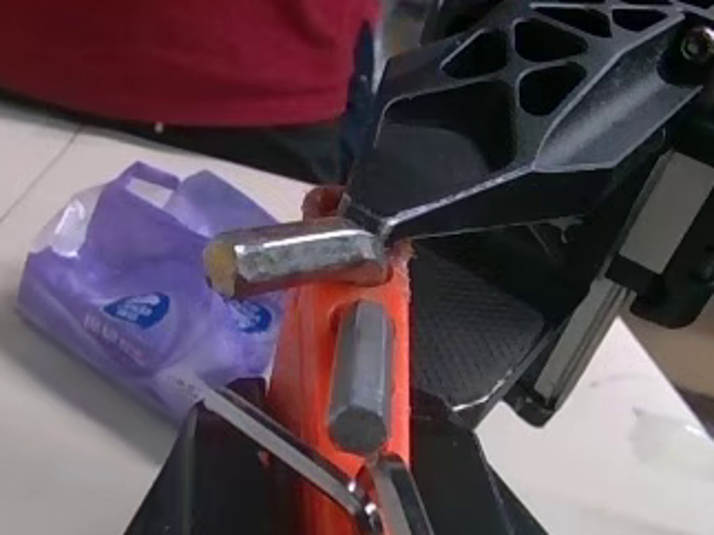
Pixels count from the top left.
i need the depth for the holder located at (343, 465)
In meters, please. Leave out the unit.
0.071

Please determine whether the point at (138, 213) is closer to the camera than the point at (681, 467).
yes

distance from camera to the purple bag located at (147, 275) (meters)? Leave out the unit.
0.331

